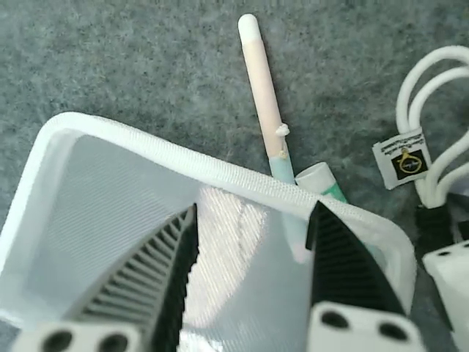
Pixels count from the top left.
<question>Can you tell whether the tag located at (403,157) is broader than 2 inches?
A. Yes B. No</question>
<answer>B</answer>
